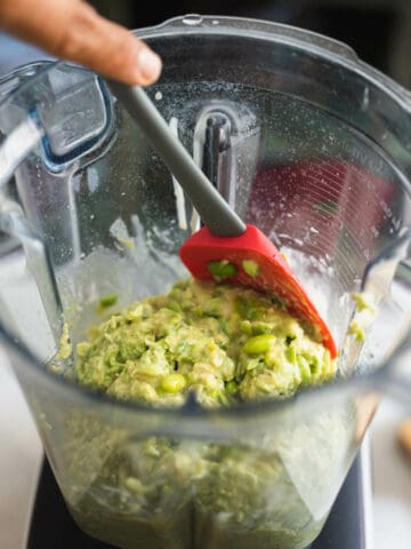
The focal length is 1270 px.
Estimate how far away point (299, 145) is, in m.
0.637
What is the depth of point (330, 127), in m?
0.620
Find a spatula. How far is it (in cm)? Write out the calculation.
Pixel: (223, 225)
Endpoints: (111, 81), (332, 356)
Span in pixels = √((332 − 111)² + (356 − 81)²) = 353 px
Real span ≈ 17.0 cm
Depth = focal length × real span ÷ span in pixels = 1270 × 17.0 ÷ 353 = 61.2 cm
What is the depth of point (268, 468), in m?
0.538
